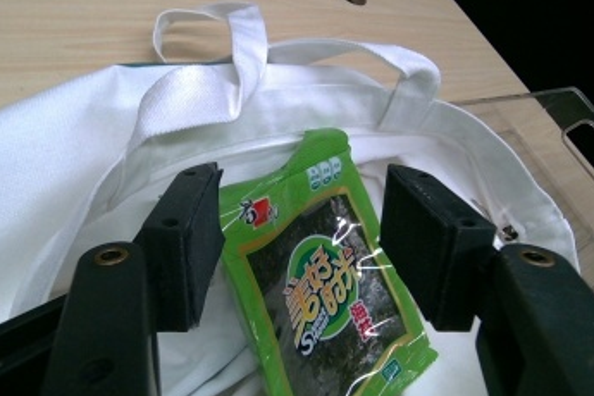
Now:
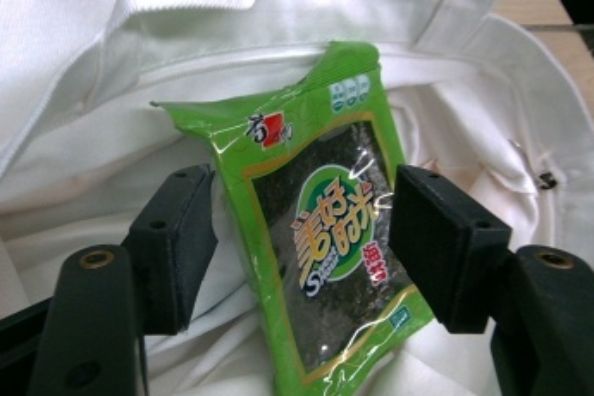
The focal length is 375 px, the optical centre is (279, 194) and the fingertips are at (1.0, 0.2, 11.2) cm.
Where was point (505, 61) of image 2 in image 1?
[456, 134]
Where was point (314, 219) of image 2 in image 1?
[303, 284]
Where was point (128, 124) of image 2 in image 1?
[139, 216]
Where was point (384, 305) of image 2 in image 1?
[376, 359]
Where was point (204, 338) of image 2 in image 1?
out of view
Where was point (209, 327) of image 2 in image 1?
[216, 391]
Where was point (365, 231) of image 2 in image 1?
[351, 291]
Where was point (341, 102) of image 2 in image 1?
[318, 182]
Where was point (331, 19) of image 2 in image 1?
[305, 113]
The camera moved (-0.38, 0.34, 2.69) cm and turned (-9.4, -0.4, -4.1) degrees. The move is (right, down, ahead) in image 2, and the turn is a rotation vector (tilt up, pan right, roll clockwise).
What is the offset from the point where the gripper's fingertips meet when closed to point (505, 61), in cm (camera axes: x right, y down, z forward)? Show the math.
Match in image 1: (456, 134)
Lens distortion: small
Corrected for the turn = (456, 134) rotated by (9.4, 0.4, 4.1) degrees = (472, 82)
Parallax in x = 472 − 505 = -33 px
Pixels from centre = 472 − 279 = 193 px
Depth = (focal length × move right − pixels from centre × move ahead) ÷ parallax = (375 × (-0.38) − 193 × 2.69) ÷ (-33) = (-142.5 − 519.17) ÷ (-33) = -661.67 ÷ (-33) = 20.1 cm
Right of the camera ≈ 12.3 cm
Down from the camera ≈ -7.2 cm
Offset = (right, down, depth) − fingertips = (12.3, -7.2, 20.1) − (1.0, 0.2, 11.2) = (11.3, -7.4, 8.9) cm
Between the fingers? no
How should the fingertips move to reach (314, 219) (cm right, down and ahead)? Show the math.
Match in image 1: (303, 284)
Lens distortion: small
Corrected for the turn = (303, 284) rotated by (9.4, 0.4, 4.1) degrees = (301, 222)
Parallax in x = 301 − 314 = -13 px
Pixels from centre = 301 − 279 = 22 px
Depth = (focal length × move right − pixels from centre × move ahead) ÷ parallax = (375 × (-0.38) − 22 × 2.69) ÷ (-13) = (-142.5 − 59.18) ÷ (-13) = -201.68 ÷ (-13) = 15.5 cm
Right of the camera = (x − centre x) × depth ÷ focal length = (314 − 279) × 15.5 ÷ 375 = 1.4 cm
Down from the camera = (y − centre y) × depth ÷ focal length = (219 − 194) × 15.5 ÷ 375 = 1.0 cm
Offset = (right, down, depth) − fingertips = (1.4, 1.0, 15.5) − (1.0, 0.2, 11.2) = (0.4, 0.8, 4.3) cm
Between the fingers? no
